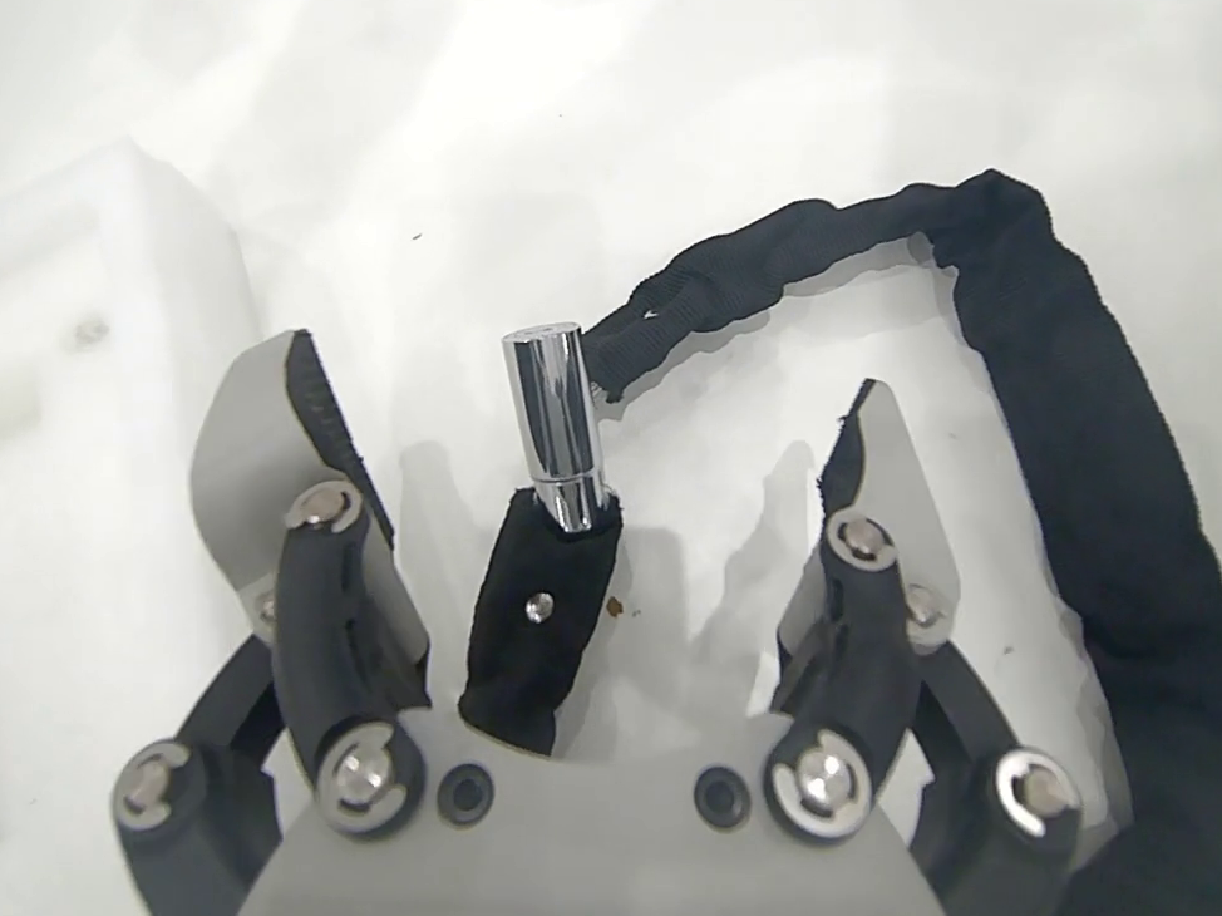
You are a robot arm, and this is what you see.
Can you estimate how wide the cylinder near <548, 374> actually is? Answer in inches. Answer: Just about 0.7 in.
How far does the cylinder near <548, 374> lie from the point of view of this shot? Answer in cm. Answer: Estimated at 13.7 cm.
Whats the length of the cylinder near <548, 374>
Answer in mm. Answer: Around 50 mm, longest side.
